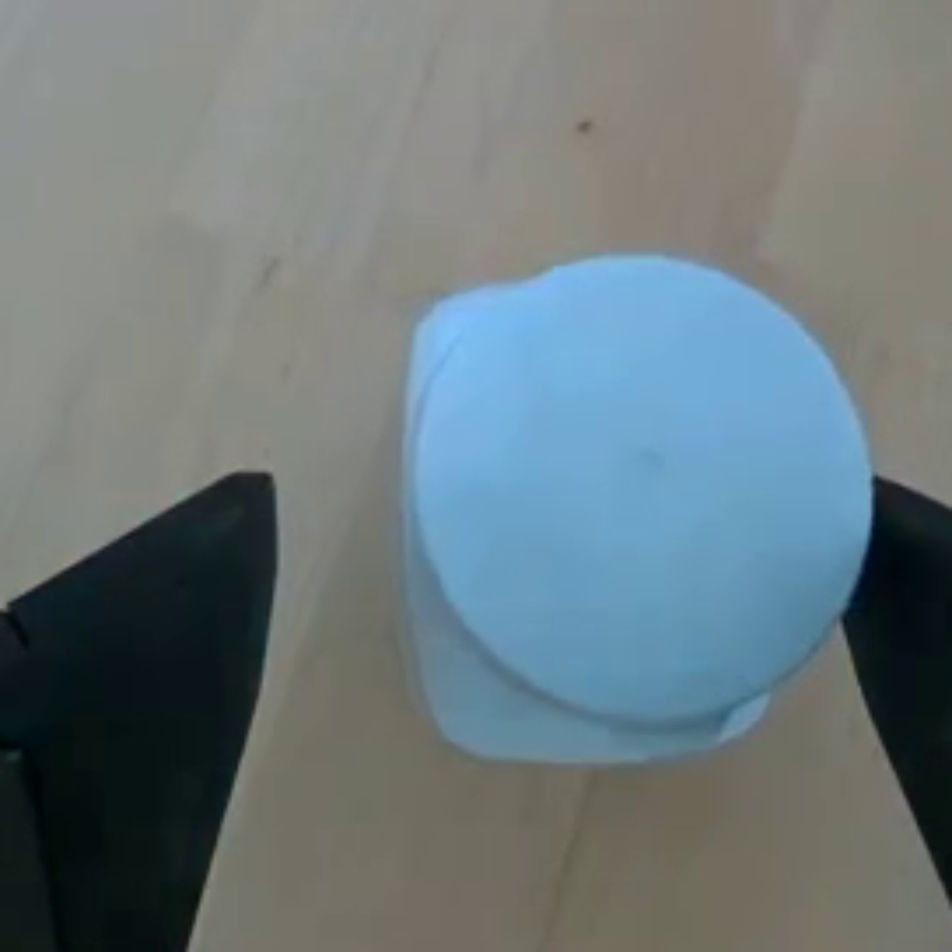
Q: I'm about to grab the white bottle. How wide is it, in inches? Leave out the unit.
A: 1.5
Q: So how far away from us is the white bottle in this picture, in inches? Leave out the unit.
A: 3.6
